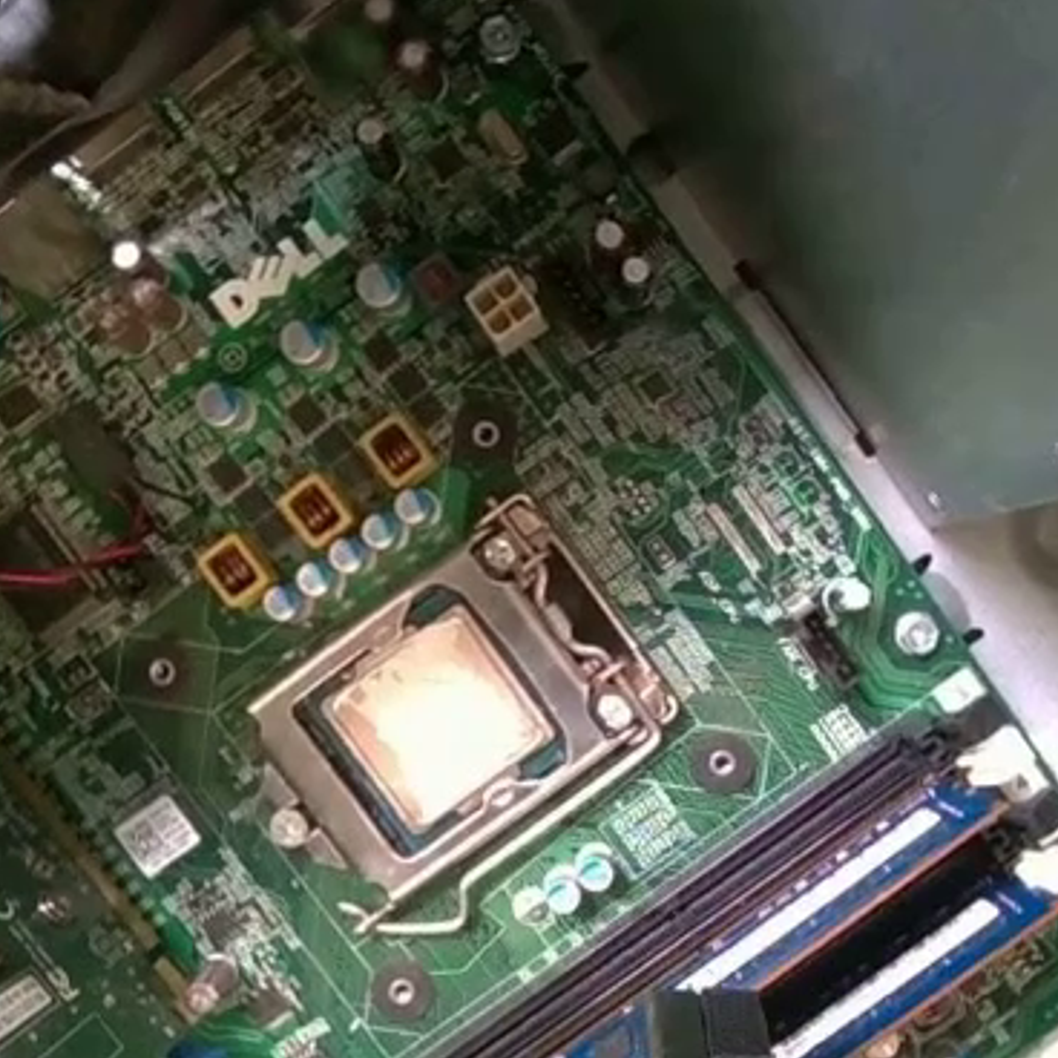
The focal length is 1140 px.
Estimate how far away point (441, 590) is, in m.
0.21
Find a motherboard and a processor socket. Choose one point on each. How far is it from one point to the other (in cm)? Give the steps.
Motherboard: pixel (372, 656), depth ≈ 20.8 cm
Processor socket: pixel (487, 694), depth ≈ 20.8 cm
Difference in the image plane ≈ 2.2 cm
Depth difference = 20.8 - 20.8 = 0.0 cm
Distance = √(difference in the image plane² + depth difference²) = √(2.2² + 0.0²) = 2.2 cm
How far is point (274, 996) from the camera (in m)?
0.22
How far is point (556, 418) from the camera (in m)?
0.21
